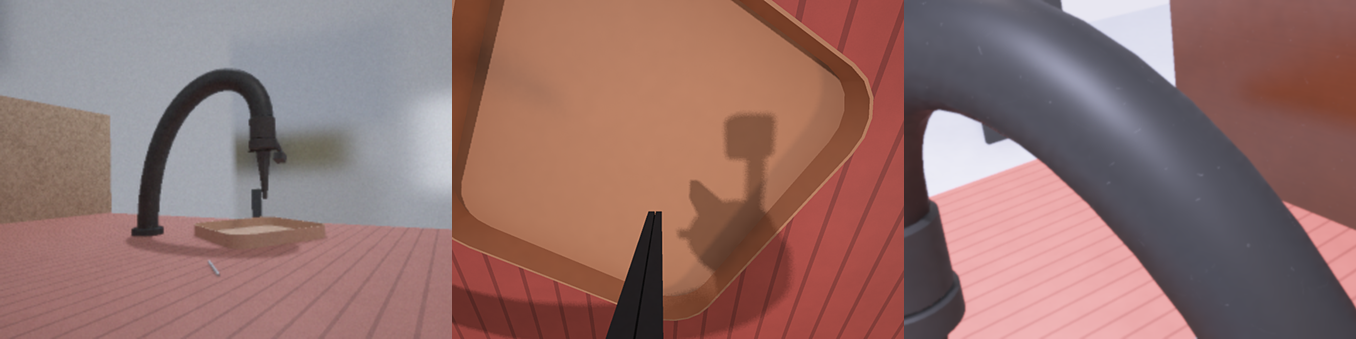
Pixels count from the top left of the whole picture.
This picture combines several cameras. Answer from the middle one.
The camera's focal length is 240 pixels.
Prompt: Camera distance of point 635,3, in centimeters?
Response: 16.1 centimeters

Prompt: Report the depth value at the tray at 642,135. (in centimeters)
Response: 19.7 centimeters

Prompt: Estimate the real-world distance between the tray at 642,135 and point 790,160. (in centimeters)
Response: 12.5 centimeters

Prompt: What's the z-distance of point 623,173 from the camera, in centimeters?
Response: 21.2 centimeters

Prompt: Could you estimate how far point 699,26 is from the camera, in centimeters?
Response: 16.6 centimeters

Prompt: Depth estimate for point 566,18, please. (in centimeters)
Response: 16.4 centimeters

